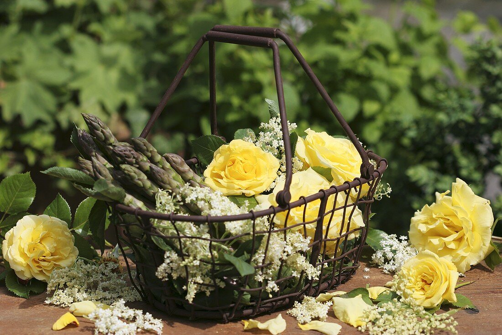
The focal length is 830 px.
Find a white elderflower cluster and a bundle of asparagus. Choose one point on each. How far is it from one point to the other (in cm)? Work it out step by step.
White elderflower cluster: at (198, 246), depth ≈ 73.8 cm
Bundle of asparagus: at (129, 167), depth ≈ 75.2 cm
Gap across the image ≈ 9.5 cm
Depth gap = 75.2 - 73.8 = 1.4 cm
Straight-line distance = √(gap across the image² + depth gap²) = √(9.5² + 1.4²) = 9.6 cm
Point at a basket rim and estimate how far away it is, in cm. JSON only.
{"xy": [259, 213], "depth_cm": 72.2}
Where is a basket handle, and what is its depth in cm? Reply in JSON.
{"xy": [260, 41], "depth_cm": 77.9}
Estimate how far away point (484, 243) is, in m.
0.86
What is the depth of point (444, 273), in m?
0.80
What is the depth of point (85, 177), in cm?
75.8
